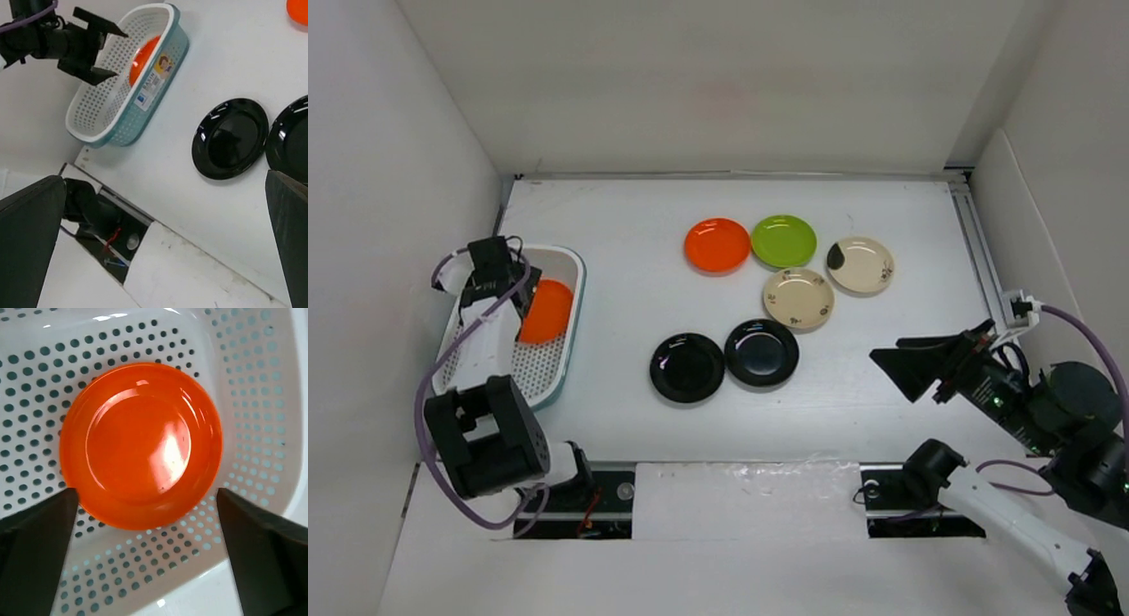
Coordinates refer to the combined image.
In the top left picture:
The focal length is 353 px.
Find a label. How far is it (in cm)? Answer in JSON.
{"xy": [150, 86], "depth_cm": 73.8}
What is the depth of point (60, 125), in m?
0.911
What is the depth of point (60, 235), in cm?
81.3
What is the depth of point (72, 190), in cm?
61.0
